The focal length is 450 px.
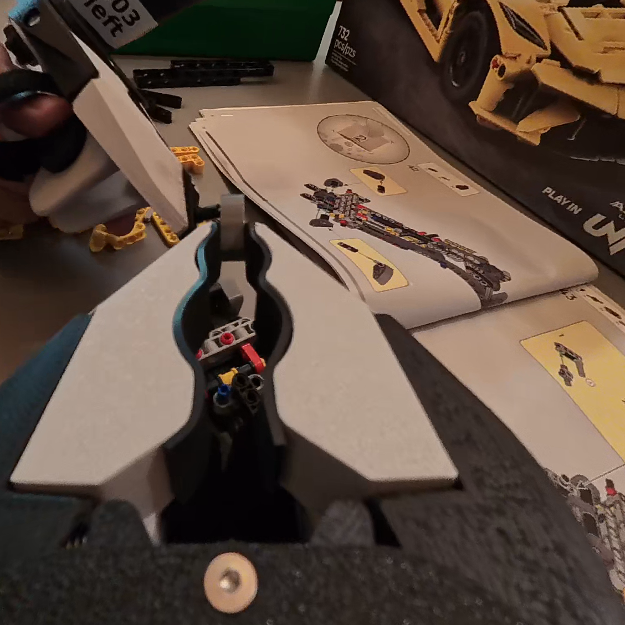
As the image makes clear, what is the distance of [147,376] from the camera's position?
0.255ft

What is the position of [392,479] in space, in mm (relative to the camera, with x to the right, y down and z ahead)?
(10, 23, 69)

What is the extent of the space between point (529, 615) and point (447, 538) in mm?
10

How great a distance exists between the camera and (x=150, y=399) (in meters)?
0.074

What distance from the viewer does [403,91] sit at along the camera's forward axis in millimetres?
435

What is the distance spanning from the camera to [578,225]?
1.194 feet

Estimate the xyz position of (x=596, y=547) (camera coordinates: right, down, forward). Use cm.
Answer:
(11.1, 9.4, 21.5)

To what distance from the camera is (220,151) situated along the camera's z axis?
0.335 meters

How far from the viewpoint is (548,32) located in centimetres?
33.2

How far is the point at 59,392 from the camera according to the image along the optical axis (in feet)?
0.238

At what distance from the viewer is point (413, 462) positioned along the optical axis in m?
0.072

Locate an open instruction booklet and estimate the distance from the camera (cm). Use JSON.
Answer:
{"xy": [369, 204], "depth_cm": 32.8}

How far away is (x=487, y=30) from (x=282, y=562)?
0.420 m
